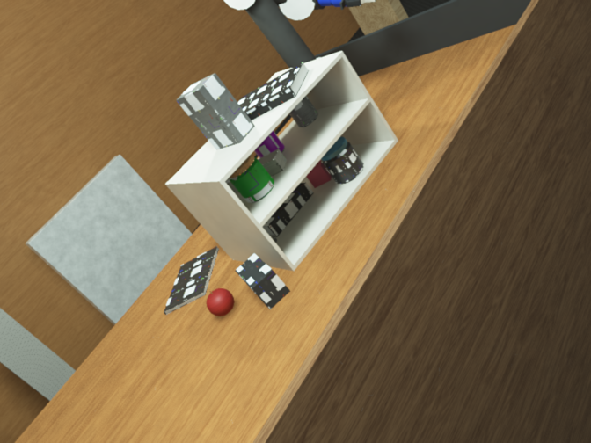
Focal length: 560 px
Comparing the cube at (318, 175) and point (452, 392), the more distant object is the cube at (318, 175).
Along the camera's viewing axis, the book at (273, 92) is 1.35m out.
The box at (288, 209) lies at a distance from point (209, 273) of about 0.29m.
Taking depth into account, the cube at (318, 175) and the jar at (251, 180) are 0.27m apart.
